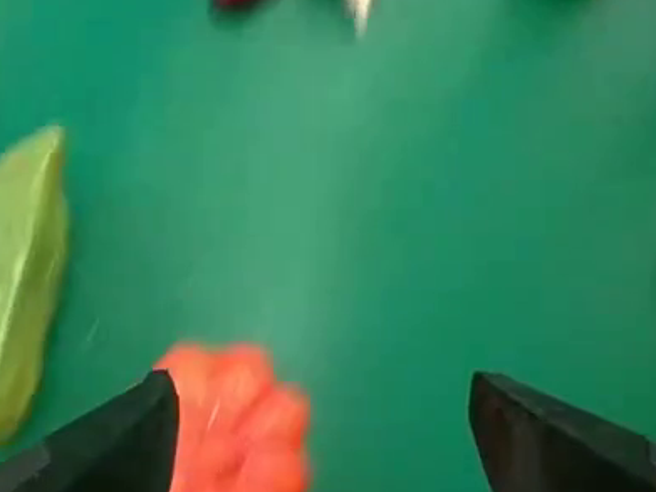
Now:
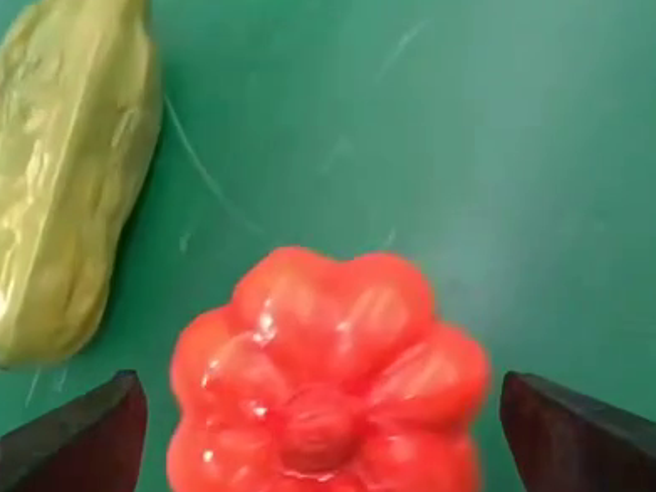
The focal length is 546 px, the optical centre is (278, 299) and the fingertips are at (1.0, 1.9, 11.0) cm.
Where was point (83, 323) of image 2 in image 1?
[24, 409]
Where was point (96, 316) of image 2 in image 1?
[30, 405]
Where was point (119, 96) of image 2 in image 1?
[49, 244]
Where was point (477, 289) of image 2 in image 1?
[304, 370]
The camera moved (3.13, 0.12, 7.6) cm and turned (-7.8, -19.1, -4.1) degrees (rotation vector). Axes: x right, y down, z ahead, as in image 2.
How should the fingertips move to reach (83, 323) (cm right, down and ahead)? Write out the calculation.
In image 1: (24, 409)
Lens distortion: small
Corrected for the turn = (24, 409) rotated by (7.8, 19.1, 4.1) degrees = (221, 316)
Disparity in x = 221 − 83 = 138 px
Pixels from centre = 221 − 278 = -57 px
Depth = (focal length × move right − pixels from centre × move ahead) ÷ disparity = (546 × 3.13 − (-57) × 7.6) ÷ 138 = (1708.98 − (-433.2)) ÷ 138 = 2142.18 ÷ 138 = 15.5 cm
Right of the camera = (x − centre x) × depth ÷ focal length = (83 − 278) × 15.5 ÷ 546 = -5.5 cm
Down from the camera = (y − centre y) × depth ÷ focal length = (323 − 299) × 15.5 ÷ 546 = 0.7 cm
From the fingertips = (right, down, depth) − fingertips = (-5.5, 0.7, 15.5) − (1.0, 1.9, 11.0) = (-6.5, -1.2, 4.5) cm
Between the fingers? no
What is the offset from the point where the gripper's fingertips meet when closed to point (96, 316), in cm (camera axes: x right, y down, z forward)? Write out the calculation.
In image 1: (30, 405)
Lens distortion: small
Corrected for the turn = (30, 405) rotated by (7.8, 19.1, 4.1) degrees = (226, 313)
Disparity in x = 226 − 96 = 130 px
Pixels from centre = 226 − 278 = -52 px
Depth = (focal length × move right − pixels from centre × move ahead) ÷ disparity = (546 × 3.13 − (-52) × 7.6) ÷ 130 = (1708.98 − (-395.2)) ÷ 130 = 2104.18 ÷ 130 = 16.2 cm
Right of the camera = (x − centre x) × depth ÷ focal length = (96 − 278) × 16.2 ÷ 546 = -5.4 cm
Down from the camera = (y − centre y) × depth ÷ focal length = (316 − 299) × 16.2 ÷ 546 = 0.5 cm
From the fingertips = (right, down, depth) − fingertips = (-5.4, 0.5, 16.2) − (1.0, 1.9, 11.0) = (-6.4, -1.4, 5.2) cm
Between the fingers? no
